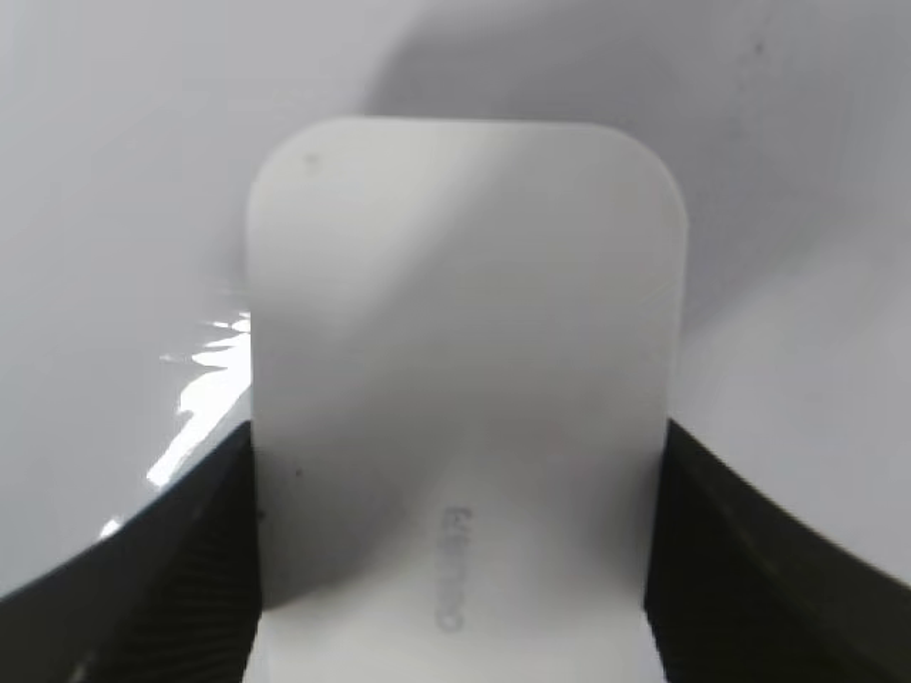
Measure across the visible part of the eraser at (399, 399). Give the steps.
Physical size ≈ 6.0 cm
Edge pixels: (254, 399), (666, 399)
Apparent size = 666 - 254 = 412 px
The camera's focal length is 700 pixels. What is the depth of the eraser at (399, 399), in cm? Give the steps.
Distance from the camera = focal length * physical size / apparent size = 700 * 6.0 / 412 = 10.2 cm
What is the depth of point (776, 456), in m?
0.20
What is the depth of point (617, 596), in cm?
10.8
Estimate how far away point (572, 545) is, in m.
0.11
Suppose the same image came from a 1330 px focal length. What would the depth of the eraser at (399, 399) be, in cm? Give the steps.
Distance from the camera = focal length * physical size / apparent size = 1330 * 6.0 / 412 = 19.4 cm
